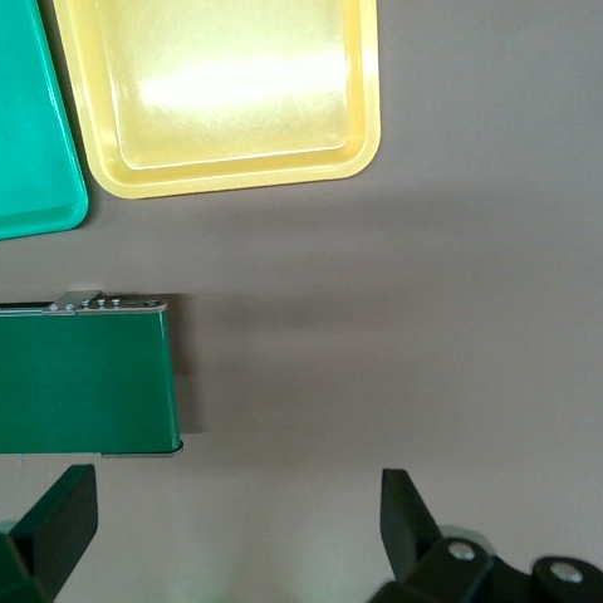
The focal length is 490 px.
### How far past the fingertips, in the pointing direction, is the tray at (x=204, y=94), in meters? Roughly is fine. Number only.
0.31

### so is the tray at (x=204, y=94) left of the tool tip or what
yes

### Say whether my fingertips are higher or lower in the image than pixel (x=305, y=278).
lower

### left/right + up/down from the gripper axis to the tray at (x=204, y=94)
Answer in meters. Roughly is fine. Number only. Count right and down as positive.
[-0.05, -0.22]

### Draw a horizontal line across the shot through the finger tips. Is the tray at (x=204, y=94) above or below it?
above

